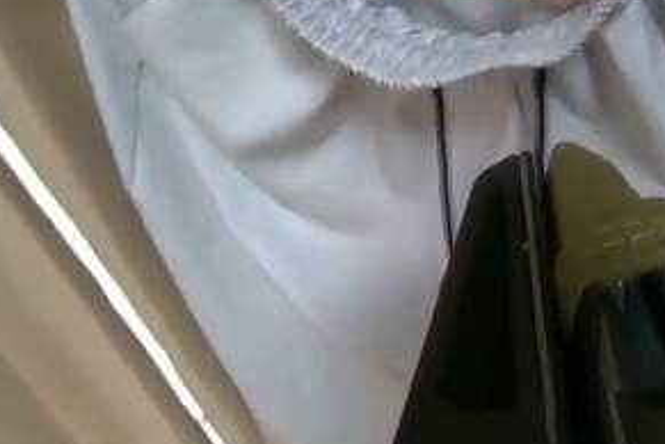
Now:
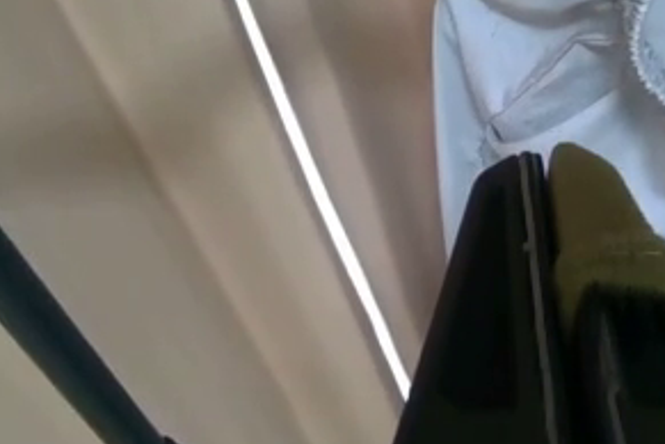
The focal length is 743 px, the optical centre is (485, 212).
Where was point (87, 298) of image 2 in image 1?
out of view
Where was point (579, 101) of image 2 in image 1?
out of view
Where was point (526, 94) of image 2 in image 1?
out of view
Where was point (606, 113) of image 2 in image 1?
out of view
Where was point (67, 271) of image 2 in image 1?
out of view
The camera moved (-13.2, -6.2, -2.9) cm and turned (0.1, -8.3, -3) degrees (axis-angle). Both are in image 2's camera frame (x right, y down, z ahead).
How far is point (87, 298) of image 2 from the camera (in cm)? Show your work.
In image 1: out of view, so can't triangulate
Depth ≈ 52.0 cm
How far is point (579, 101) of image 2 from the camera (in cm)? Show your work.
In image 1: out of view, so can't triangulate
Depth ≈ 38.6 cm
